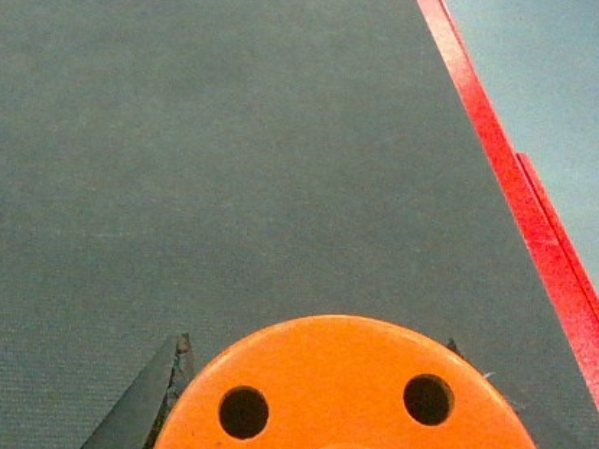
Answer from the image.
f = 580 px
How much is the distance from the spot at pixel (36,59) to the orange cap at (350,445)?
43.5 centimetres.
Is the separation between the orange cap at (350,445) and the camera under 4 centimetres?
No.
Figure out whether the spot at pixel (338,420) or the spot at pixel (211,256) is nearer the camera.
The spot at pixel (338,420).
I'd like the distance from the camera to the spot at pixel (455,140).
46.7 centimetres.
nearer the camera? the spot at pixel (264,129) or the spot at pixel (399,12)
The spot at pixel (264,129).
How far apart, point to point, are the spot at pixel (211,256) and the spot at pixel (399,12)?
39.8 centimetres.
How far is the spot at pixel (338,420) located from the spot at pixel (264,129)?
36.8 centimetres.
Depth estimate for the spot at pixel (225,16), please.
52.9 centimetres.
